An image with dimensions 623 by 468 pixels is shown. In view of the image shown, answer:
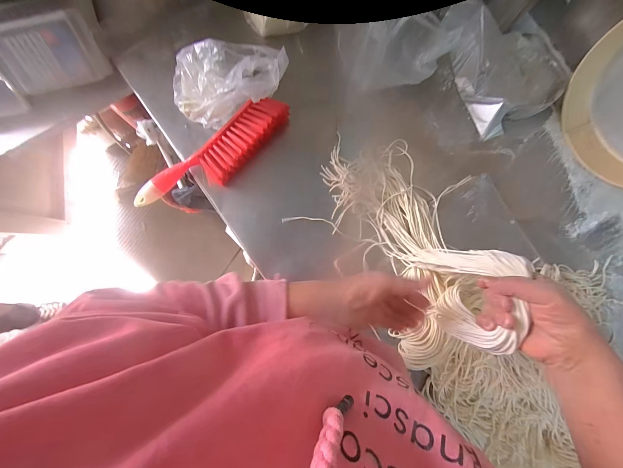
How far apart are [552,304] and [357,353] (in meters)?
0.204

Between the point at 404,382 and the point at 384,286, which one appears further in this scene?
the point at 384,286

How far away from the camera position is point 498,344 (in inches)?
11.68

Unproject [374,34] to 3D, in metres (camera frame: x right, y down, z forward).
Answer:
(0.118, -0.375, 0.501)

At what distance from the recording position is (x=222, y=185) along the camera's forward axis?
0.474m

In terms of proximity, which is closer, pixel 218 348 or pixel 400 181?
pixel 218 348

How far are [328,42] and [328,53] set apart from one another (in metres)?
0.022

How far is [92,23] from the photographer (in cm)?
45.9

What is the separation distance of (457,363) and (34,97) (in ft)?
2.956

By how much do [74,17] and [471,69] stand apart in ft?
2.342

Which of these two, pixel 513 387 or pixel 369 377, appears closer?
pixel 369 377

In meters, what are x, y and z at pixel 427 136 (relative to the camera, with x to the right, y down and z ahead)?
(0.232, -0.195, 0.534)

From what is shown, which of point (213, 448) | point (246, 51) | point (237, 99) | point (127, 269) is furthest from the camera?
point (127, 269)

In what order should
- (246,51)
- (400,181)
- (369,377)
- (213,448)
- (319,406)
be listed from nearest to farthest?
(213,448) → (319,406) → (369,377) → (246,51) → (400,181)

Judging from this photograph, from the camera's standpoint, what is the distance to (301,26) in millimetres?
510

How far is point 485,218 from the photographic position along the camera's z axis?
0.520 meters

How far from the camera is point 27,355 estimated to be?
13.1 centimetres

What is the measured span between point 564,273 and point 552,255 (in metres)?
0.042

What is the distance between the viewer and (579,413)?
0.252 meters

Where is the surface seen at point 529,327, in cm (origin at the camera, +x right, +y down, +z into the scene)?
(23.3, 10.0, 28.4)

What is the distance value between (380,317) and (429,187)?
1.020 feet

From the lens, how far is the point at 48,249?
4.496 ft

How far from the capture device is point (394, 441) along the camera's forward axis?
0.172 metres
